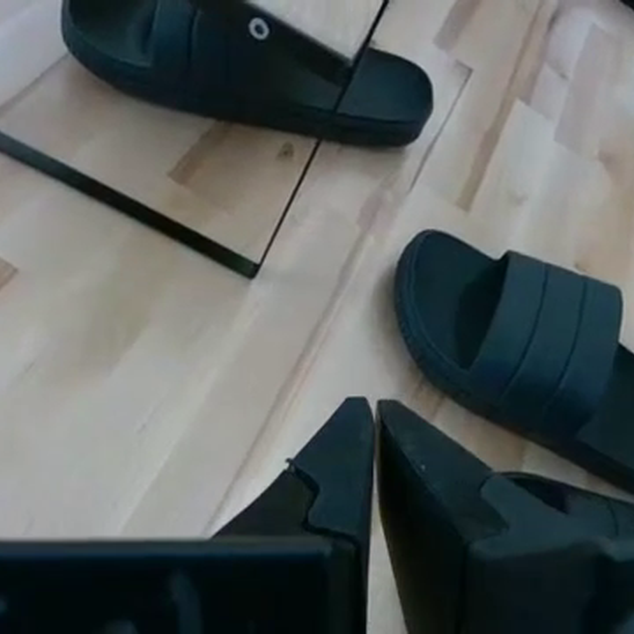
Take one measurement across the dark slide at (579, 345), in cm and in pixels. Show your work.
Physical size: about 9.8 cm
Opposite edges: (532, 439), (610, 286)
Size in pixels = sqrt((610 - 532)^2 + (439 - 286)^2) = 172 px
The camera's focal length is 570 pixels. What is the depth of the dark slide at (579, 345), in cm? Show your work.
Depth = focal length * physical size / size in pixels = 570 * 9.8 / 172 = 32.5 cm
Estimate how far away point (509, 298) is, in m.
0.312
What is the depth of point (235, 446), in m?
0.285
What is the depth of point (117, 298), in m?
0.292
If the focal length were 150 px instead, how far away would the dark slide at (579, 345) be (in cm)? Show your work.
Depth = focal length * physical size / size in pixels = 150 * 9.8 / 172 = 8.5 cm
